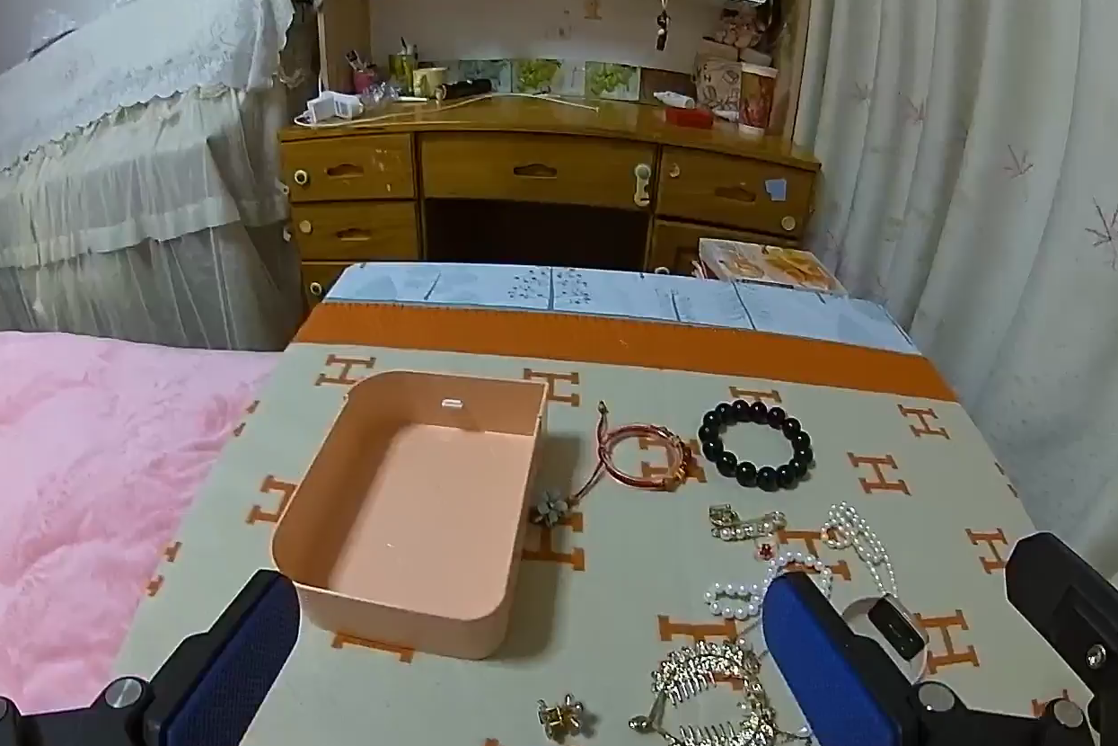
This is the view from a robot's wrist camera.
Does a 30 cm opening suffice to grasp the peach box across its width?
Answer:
yes
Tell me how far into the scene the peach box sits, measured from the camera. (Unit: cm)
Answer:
32.9 cm
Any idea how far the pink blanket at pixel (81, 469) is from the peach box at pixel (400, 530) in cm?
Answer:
51.4 cm
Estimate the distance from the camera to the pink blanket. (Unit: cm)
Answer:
52.3 cm
